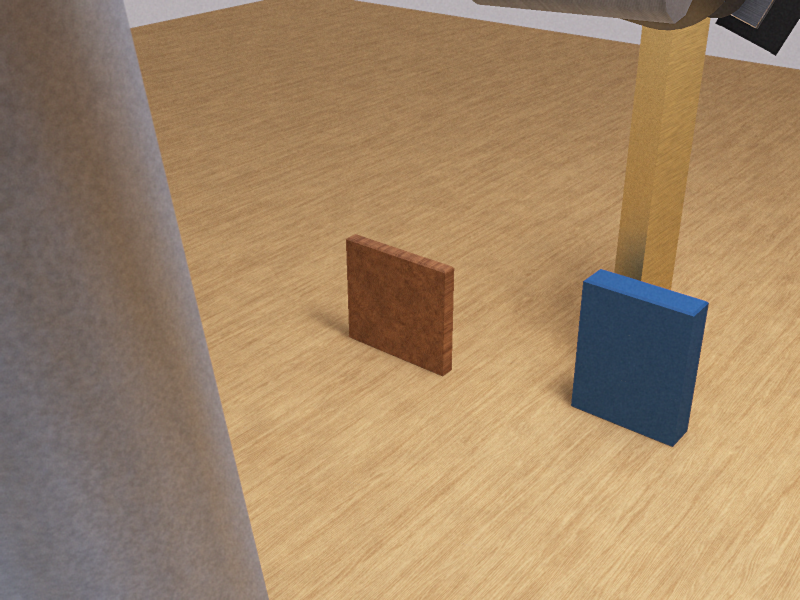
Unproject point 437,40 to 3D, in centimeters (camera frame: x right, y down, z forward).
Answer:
(18.8, -130.3, 477.2)

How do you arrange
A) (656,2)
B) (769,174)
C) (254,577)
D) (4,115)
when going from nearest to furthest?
(4,115) → (254,577) → (656,2) → (769,174)

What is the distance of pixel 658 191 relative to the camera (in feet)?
5.80

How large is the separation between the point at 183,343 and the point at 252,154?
3.21m

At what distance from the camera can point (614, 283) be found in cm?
176.6

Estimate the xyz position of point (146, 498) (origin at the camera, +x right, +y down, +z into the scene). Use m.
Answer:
(-0.036, 0.028, 0.136)

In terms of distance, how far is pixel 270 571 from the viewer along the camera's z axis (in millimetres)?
1517

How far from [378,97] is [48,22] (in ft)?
12.67

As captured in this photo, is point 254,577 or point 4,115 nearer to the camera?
point 4,115

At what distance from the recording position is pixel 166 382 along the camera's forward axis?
0.437 feet

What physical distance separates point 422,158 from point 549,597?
78.95 inches

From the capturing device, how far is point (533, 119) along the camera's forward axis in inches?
142.13

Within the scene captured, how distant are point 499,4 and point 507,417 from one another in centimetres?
157.0

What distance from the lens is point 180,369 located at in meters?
0.14

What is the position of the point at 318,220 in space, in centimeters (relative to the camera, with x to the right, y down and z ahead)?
(-23.7, -23.1, 276.4)

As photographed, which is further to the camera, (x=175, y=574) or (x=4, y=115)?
(x=175, y=574)

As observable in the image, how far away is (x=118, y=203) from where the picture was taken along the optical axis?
11.7 cm

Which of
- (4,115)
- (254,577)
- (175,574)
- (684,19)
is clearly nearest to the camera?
(4,115)

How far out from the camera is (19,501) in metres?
0.12

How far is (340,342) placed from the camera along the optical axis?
214.9 centimetres

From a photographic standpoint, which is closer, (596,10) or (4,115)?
(4,115)

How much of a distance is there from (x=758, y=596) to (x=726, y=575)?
5.7cm
